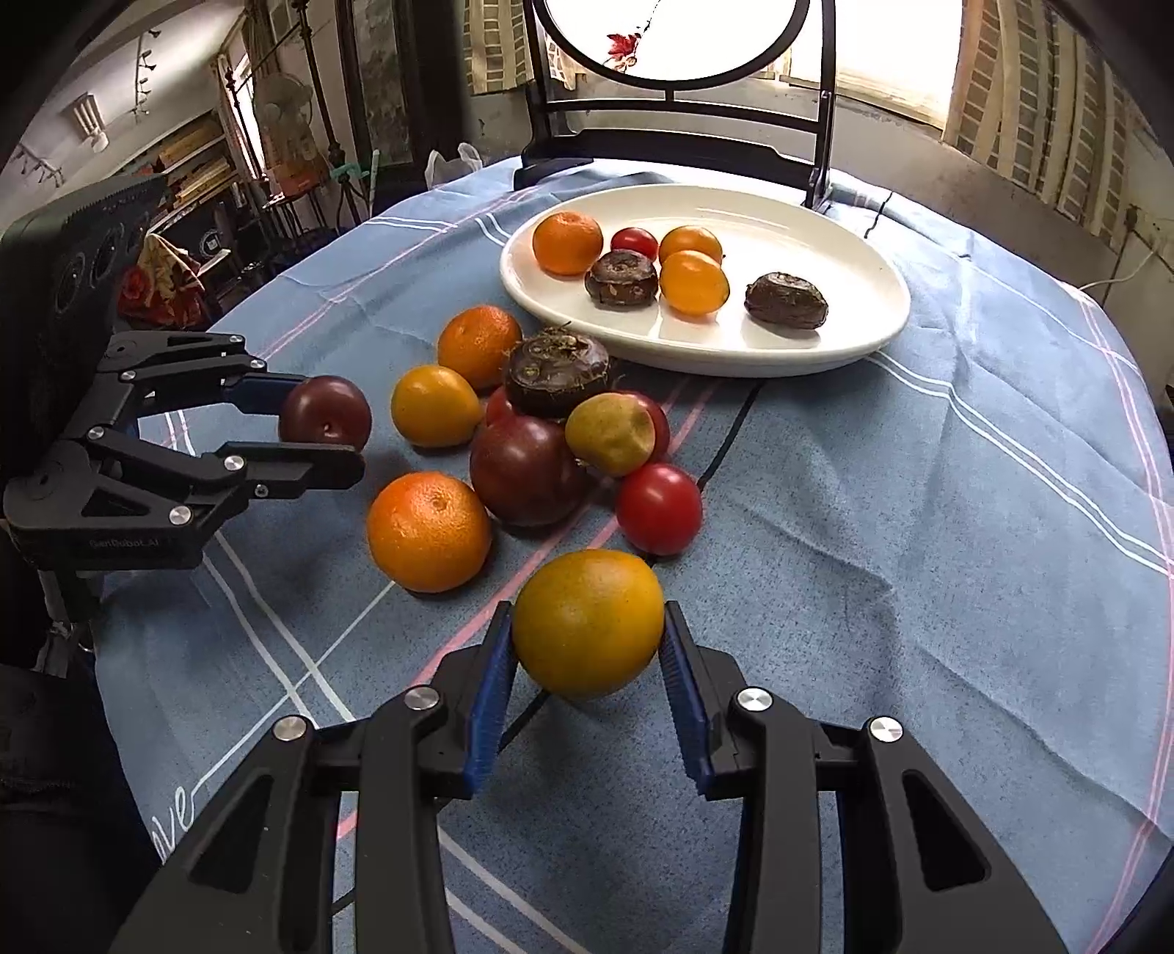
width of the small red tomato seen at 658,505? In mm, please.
28 millimeters
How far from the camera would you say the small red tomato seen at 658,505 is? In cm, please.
14.1 centimeters
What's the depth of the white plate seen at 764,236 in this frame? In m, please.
0.287 meters
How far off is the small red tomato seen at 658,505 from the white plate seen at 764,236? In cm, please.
27.5 centimeters
